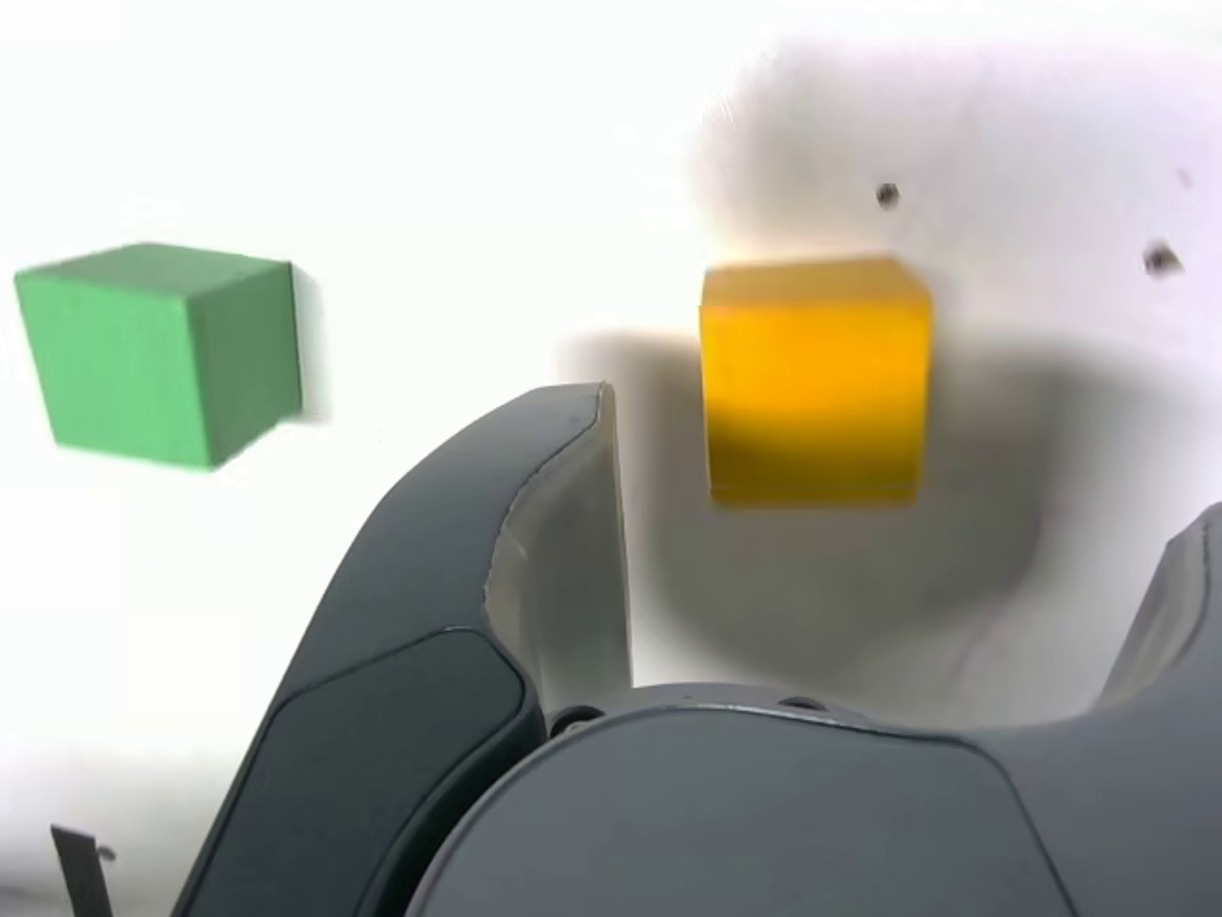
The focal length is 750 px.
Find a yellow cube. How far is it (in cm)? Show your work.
Pixel: (812, 344)
Edge pixels: (704, 384), (927, 378)
Apparent span = √((927 - 704)² + (384 - 378)²) = 223 px
Real span ≈ 4.0 cm
Depth = focal length × real span / apparent span = 750 × 4.0 / 223 = 13.5 cm
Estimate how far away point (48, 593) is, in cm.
24.9
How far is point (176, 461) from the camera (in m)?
0.166
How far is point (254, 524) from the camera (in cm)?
22.2
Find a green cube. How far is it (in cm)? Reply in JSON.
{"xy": [163, 344], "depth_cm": 15.4}
